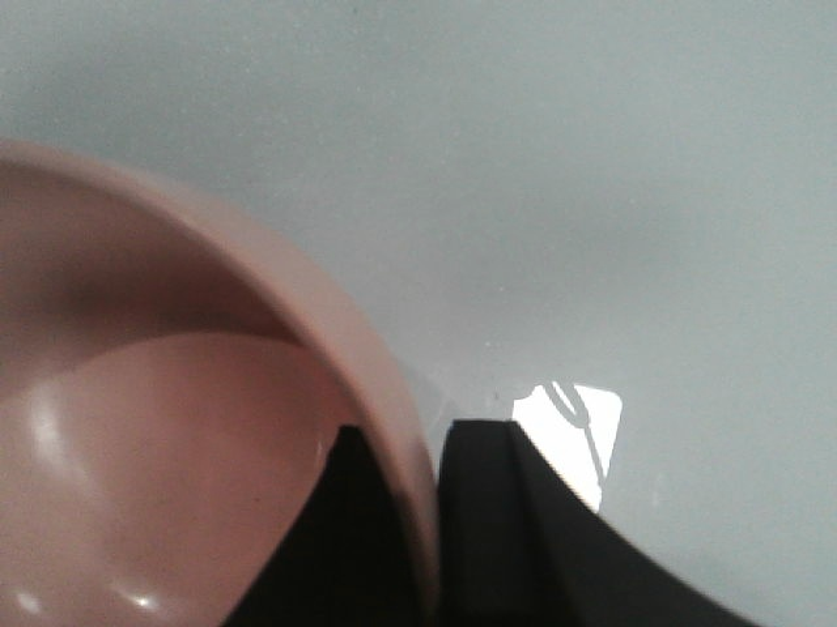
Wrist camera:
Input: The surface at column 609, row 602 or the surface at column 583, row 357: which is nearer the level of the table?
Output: The surface at column 583, row 357.
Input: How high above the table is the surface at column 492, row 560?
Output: 3.9 inches.
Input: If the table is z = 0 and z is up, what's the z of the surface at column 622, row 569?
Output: 4.2 inches.
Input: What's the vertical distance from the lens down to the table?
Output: 6.9 inches.
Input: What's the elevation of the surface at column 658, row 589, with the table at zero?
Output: 4.4 inches.
